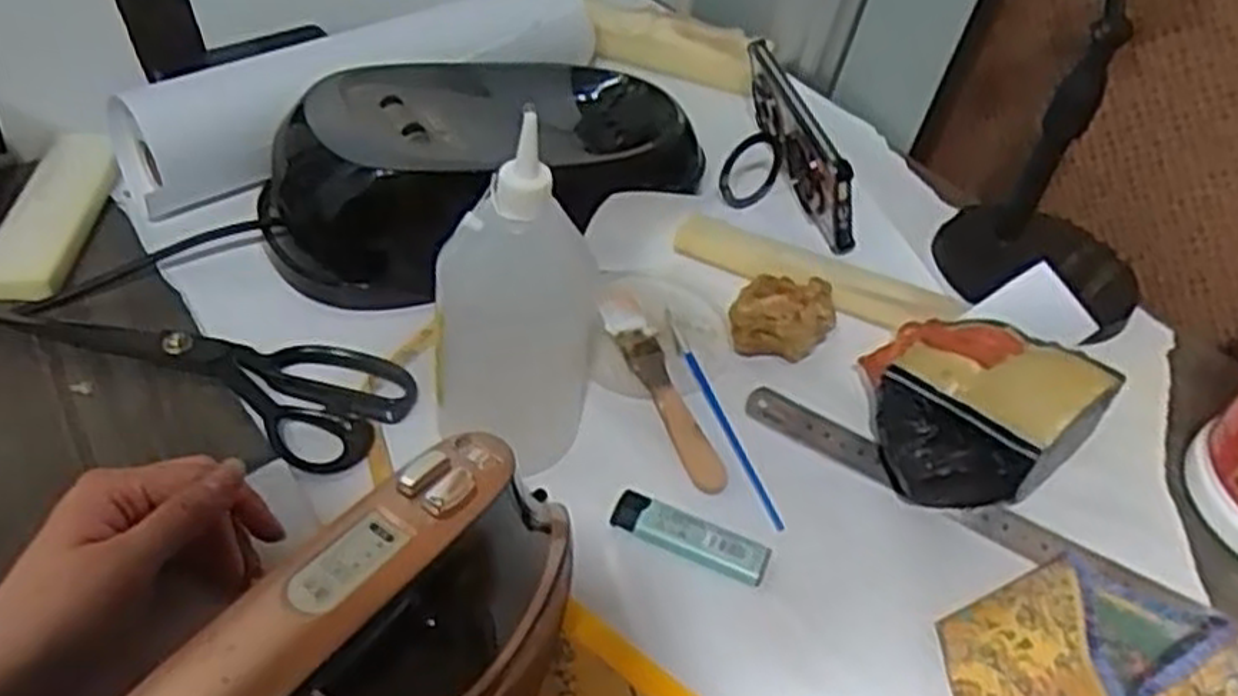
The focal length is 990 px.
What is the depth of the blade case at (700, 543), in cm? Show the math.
Edges: (614, 505), (766, 569)
Actual size ≈ 8.1 cm
Apparent size = sqrt((766 - 614)^2 + (569 - 505)^2) = 165 px
Distance from the camera = focal length * actual size / apparent size = 990 * 8.1 / 165 = 48.6 cm
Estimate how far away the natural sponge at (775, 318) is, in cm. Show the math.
Edges: (727, 316), (837, 316)
Actual size ≈ 6.4 cm
Apparent size = 837 - 727 = 110 px
Distance from the camera = focal length * actual size / apparent size = 990 * 6.4 / 110 = 57.6 cm
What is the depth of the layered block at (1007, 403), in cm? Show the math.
Edges: (863, 379), (1125, 379)
Actual size ≈ 13.7 cm
Apparent size = 1125 - 863 = 262 px
Distance from the camera = focal length * actual size / apparent size = 990 * 13.7 / 262 = 51.8 cm
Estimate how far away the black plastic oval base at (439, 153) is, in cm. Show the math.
Edges: (263, 186), (698, 186)
Actual size ≈ 27.2 cm
Apparent size = 698 - 263 = 435 px
Distance from the camera = focal length * actual size / apparent size = 990 * 27.2 / 435 = 61.9 cm
